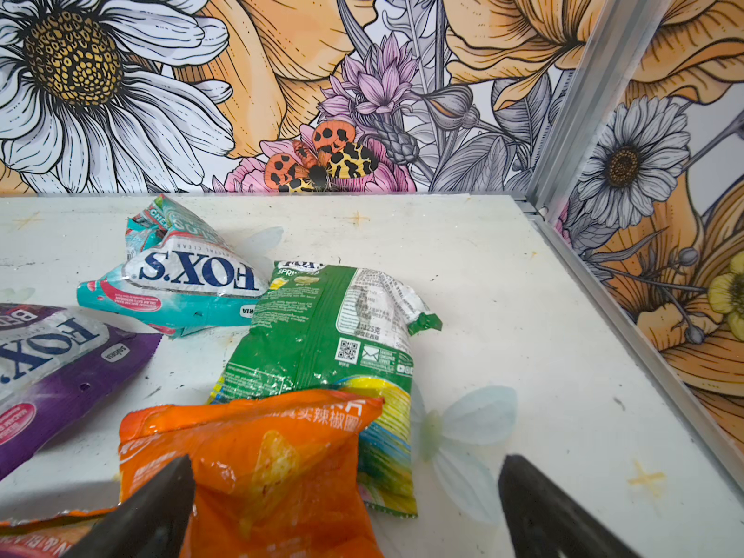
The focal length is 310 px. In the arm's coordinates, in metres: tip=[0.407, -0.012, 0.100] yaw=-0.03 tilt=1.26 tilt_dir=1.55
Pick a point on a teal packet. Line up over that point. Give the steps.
Teal packet: at (183, 285)
Where the gripper would land: (343, 523)
Gap right in the image: about -0.105 m
Gap up in the image: about 0.119 m
Image right, in the arm's axes = (cos(yaw), sin(yaw)) = (cos(-0.03), sin(-0.03)) = (1.000, -0.030)
Image up, in the arm's axes = (-sin(yaw), cos(yaw)) = (0.030, 1.000)
Move = gap right * image right + gap up * image up = -0.105 * (1.000, -0.030) + 0.119 * (0.030, 1.000) = (-0.101, 0.122) m
Goal = tip + move = (0.407, -0.012) + (-0.101, 0.122) = (0.306, 0.110) m
Length of the move = sqrt((-0.101)^2 + 0.122^2) = 0.158 m
Lined up before moving (within 0.02 m)? 0.158 >= 0.02, so no
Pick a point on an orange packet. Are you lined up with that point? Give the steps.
Orange packet: at (273, 452)
Where the gripper would land: (343, 523)
Gap right in the image: about -0.026 m
Gap up in the image: about 0.012 m
Image right, in the arm's axes = (cos(yaw), sin(yaw)) = (cos(-0.03), sin(-0.03)) = (1.000, -0.030)
Image up, in the arm's axes = (-sin(yaw), cos(yaw)) = (0.030, 1.000)
Move = gap right * image right + gap up * image up = -0.026 * (1.000, -0.030) + 0.012 * (0.030, 1.000) = (-0.026, 0.013) m
Goal = tip + move = (0.407, -0.012) + (-0.026, 0.013) = (0.381, 0.001) m
Length of the move = sqrt((-0.026)^2 + 0.013^2) = 0.029 m
Lined up (within 0.02 m)? 0.029 >= 0.02, so no
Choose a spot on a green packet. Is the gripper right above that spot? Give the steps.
Green packet: at (335, 322)
Where the gripper would land: (343, 523)
Gap right in the image: about -0.006 m
Gap up in the image: about 0.084 m
Image right, in the arm's axes = (cos(yaw), sin(yaw)) = (cos(-0.03), sin(-0.03)) = (1.000, -0.030)
Image up, in the arm's axes = (-sin(yaw), cos(yaw)) = (0.030, 1.000)
Move = gap right * image right + gap up * image up = -0.006 * (1.000, -0.030) + 0.084 * (0.030, 1.000) = (-0.003, 0.084) m
Goal = tip + move = (0.407, -0.012) + (-0.003, 0.084) = (0.404, 0.072) m
Length of the move = sqrt((-0.003)^2 + 0.084^2) = 0.084 m
Lined up (within 0.02 m)? 0.084 >= 0.02, so no
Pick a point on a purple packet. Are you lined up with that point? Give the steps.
Purple packet: at (19, 367)
Where the gripper would land: (343, 523)
Gap right in the image: about -0.170 m
Gap up in the image: about 0.061 m
Image right, in the arm's axes = (cos(yaw), sin(yaw)) = (cos(-0.03), sin(-0.03)) = (1.000, -0.030)
Image up, in the arm's axes = (-sin(yaw), cos(yaw)) = (0.030, 1.000)
Move = gap right * image right + gap up * image up = -0.170 * (1.000, -0.030) + 0.061 * (0.030, 1.000) = (-0.168, 0.066) m
Goal = tip + move = (0.407, -0.012) + (-0.168, 0.066) = (0.239, 0.054) m
Length of the move = sqrt((-0.168)^2 + 0.066^2) = 0.180 m
Lined up (within 0.02 m)? 0.180 >= 0.02, so no
